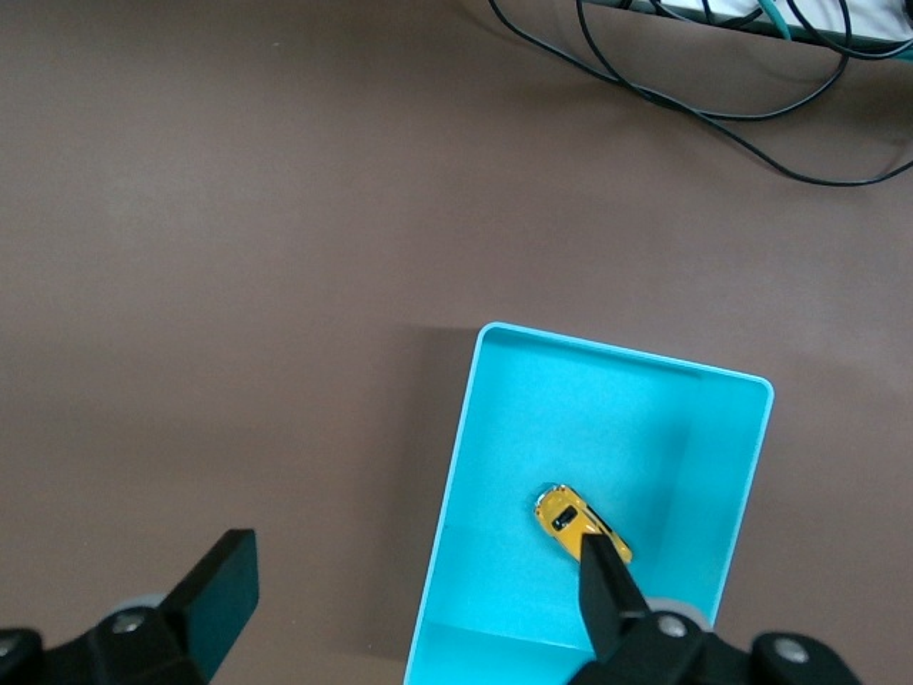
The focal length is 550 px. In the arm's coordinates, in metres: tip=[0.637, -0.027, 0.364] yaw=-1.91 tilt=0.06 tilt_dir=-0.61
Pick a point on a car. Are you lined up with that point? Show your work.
Car: at (578, 523)
Going straight down, the gripper lands at: (438, 386)
Error right in the image ≈ 0.122 m
Error up in the image ≈ -0.117 m
Image right, in the arm's axes = (cos(yaw), sin(yaw)) = (cos(-1.91), sin(-1.91)) = (-0.333, -0.943)
Image up, in the arm's axes = (-sin(yaw), cos(yaw)) = (0.943, -0.333)
Move = error right × image right + error up × image up = 0.122 × (-0.333, -0.943) + (-0.117) × (0.943, -0.333) = (-0.151, -0.076) m
Target = tip + move = (0.637, -0.027) + (-0.151, -0.076) = (0.486, -0.103) m
Distance to move = √((-0.151)² + (-0.076)²) = 0.169 m
Lined up (within 0.02 m)? 0.169 ≥ 0.02, so no
